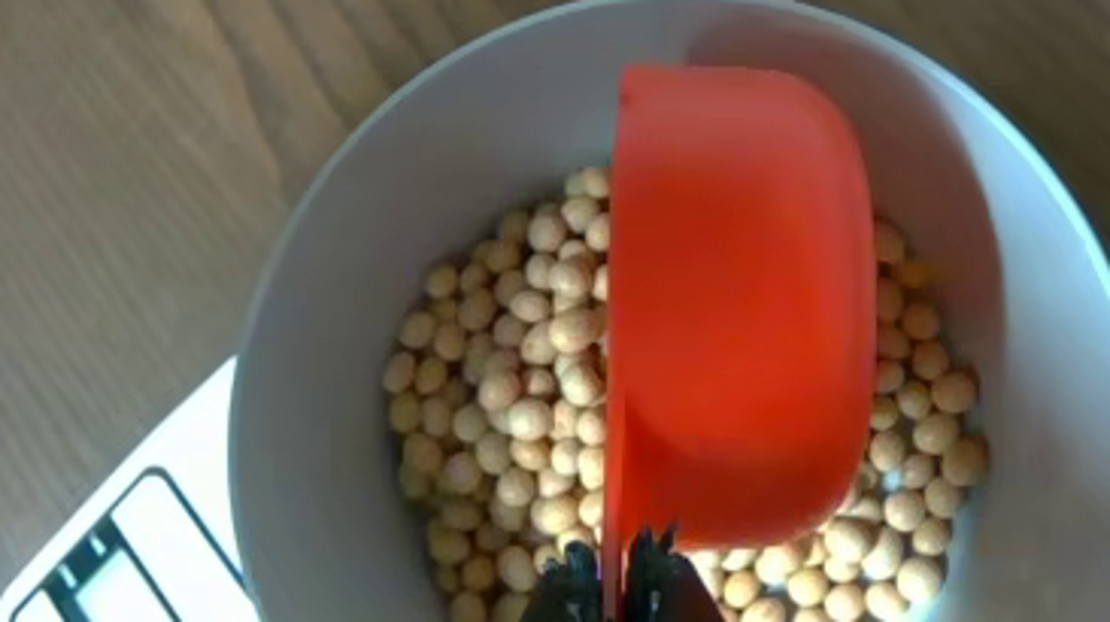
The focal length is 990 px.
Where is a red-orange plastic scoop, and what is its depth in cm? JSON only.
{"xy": [738, 256], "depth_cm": 11.1}
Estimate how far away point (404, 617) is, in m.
0.156
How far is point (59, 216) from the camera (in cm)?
25.2
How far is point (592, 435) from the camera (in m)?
0.155
